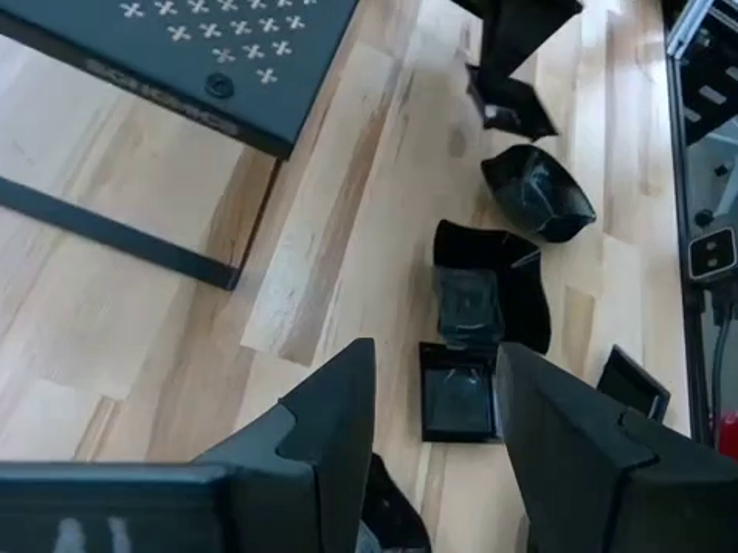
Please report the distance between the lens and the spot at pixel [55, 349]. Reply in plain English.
The spot at pixel [55, 349] lies at roughly 26.5 cm from the camera.
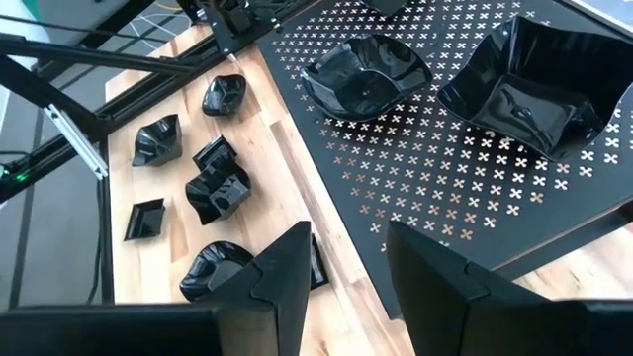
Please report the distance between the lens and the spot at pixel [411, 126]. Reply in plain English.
The spot at pixel [411, 126] lies at roughly 24.6 cm from the camera.
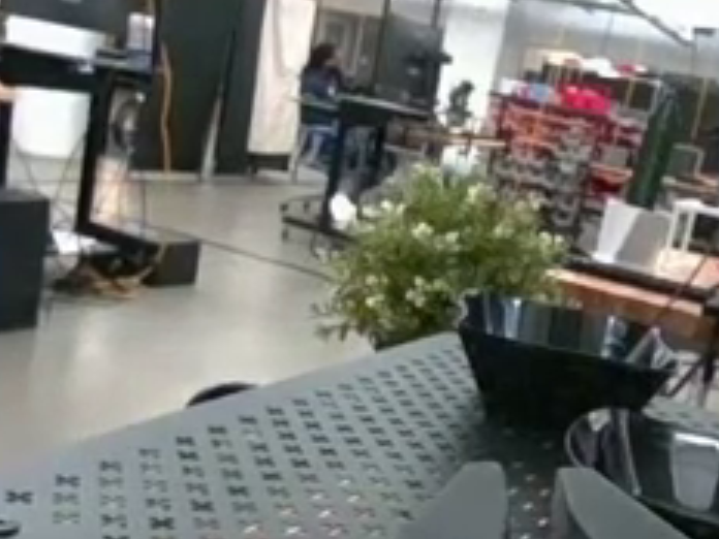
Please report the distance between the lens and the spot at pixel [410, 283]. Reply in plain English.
The spot at pixel [410, 283] lies at roughly 68.9 cm from the camera.
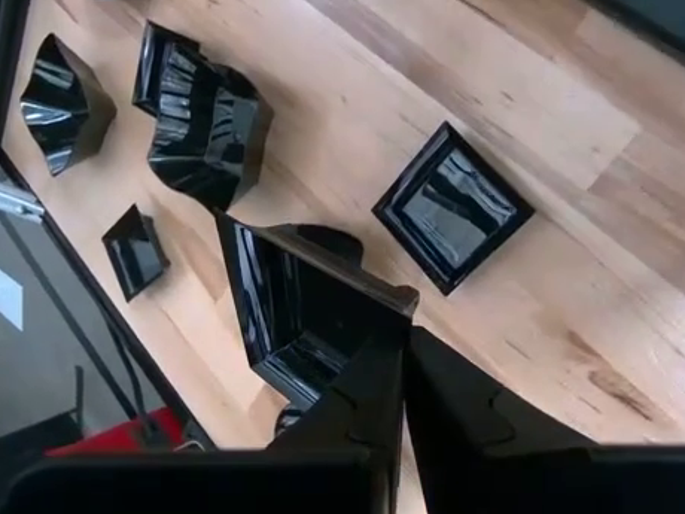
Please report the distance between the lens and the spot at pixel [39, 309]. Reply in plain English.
The spot at pixel [39, 309] lies at roughly 241.3 cm from the camera.
